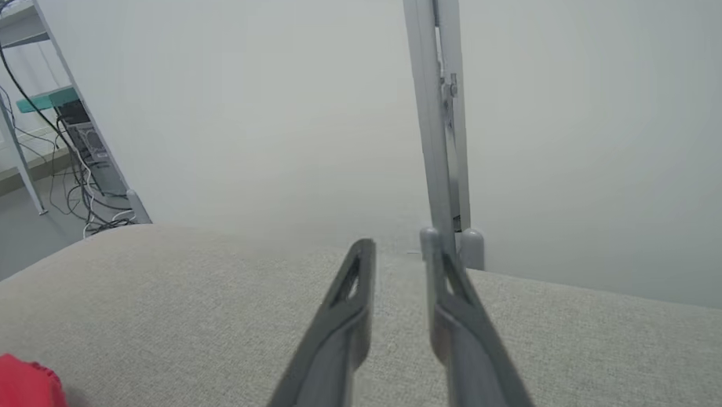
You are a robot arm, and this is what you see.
The distance between the camera and point 544,64 comes out to 48.2 cm.
The distance between the camera and the grey post at 430,60 comes out to 56.0 cm.
The distance between the lens and point 634,196 is 49.1 cm.
The photo places point 231,371 at a depth of 30.3 cm.
The distance from the camera to point 622,128 is 46.3 cm.
Point 533,0 has a depth from the camera of 45.6 cm.
Measured in 3D, the distance from the grey post at 430,60 to point 622,128 is 27.4 cm.
The range from the camera to point 637,16 is 40.5 cm.
